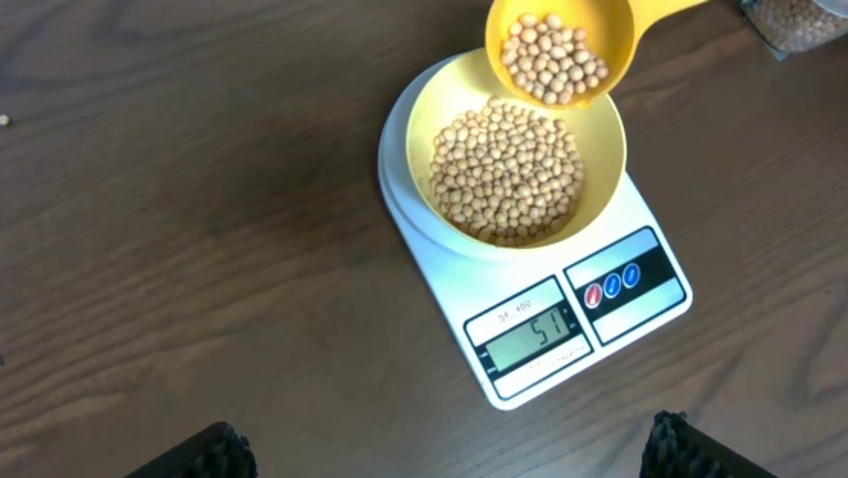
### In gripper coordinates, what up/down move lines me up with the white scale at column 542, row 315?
The up/down offset of the white scale at column 542, row 315 from the tool axis, in the gripper frame, is 8.8 centimetres down.

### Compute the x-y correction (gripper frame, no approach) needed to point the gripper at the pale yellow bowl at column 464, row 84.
The sideways and vertical offset from the gripper's axis to the pale yellow bowl at column 464, row 84 is 0.9 centimetres to the right and 4.5 centimetres up.

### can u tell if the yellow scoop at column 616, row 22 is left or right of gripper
Right.

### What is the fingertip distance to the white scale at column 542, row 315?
It's 22.6 centimetres.

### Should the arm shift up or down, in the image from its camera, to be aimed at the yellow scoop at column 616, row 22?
It has to go up to point at the yellow scoop at column 616, row 22.

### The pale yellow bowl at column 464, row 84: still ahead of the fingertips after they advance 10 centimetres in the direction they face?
yes

